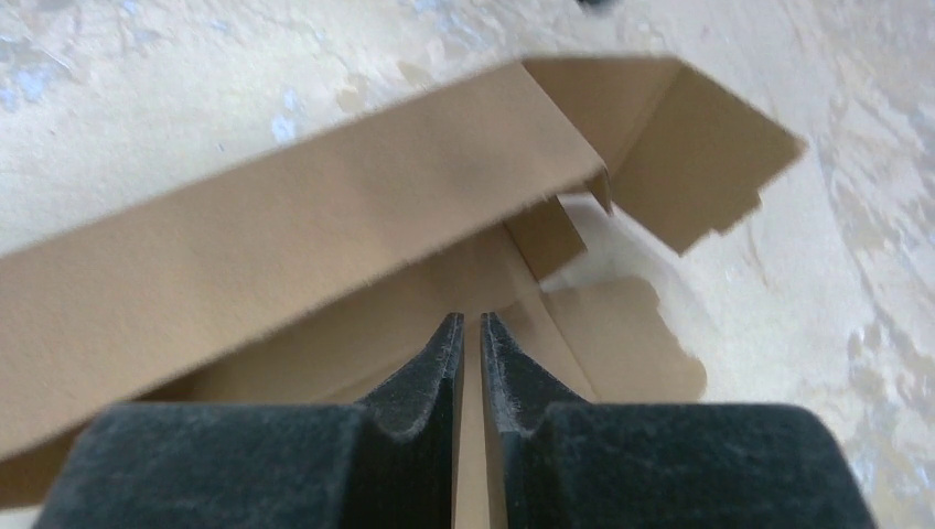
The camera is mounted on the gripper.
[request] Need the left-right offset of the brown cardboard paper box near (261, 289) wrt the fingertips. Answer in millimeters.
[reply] Left 50 mm.
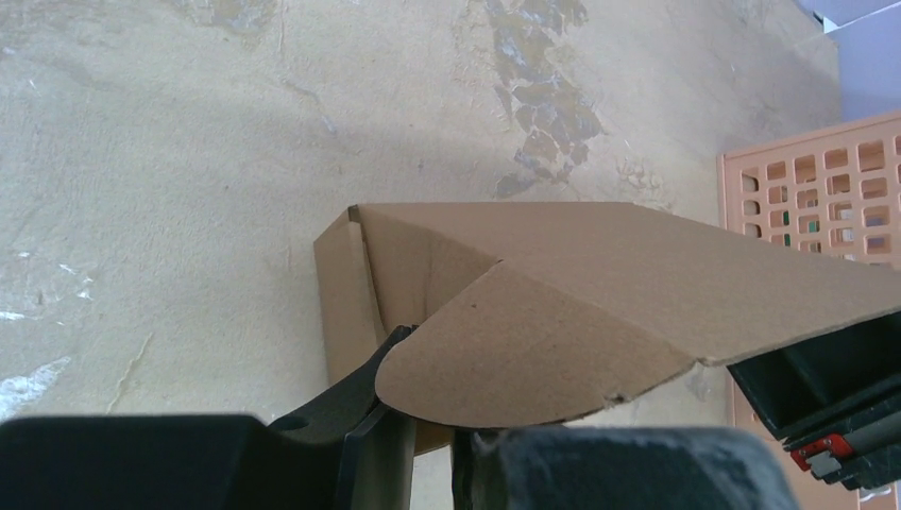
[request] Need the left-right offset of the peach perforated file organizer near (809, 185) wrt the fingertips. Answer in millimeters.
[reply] Right 292 mm.
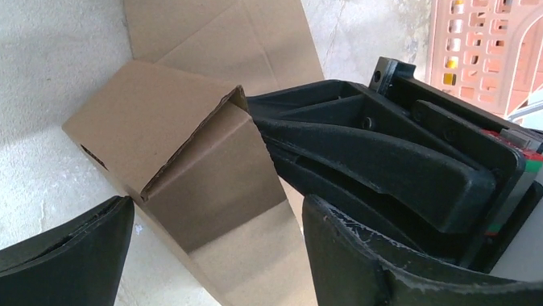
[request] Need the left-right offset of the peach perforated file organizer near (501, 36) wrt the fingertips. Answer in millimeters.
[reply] Right 285 mm.
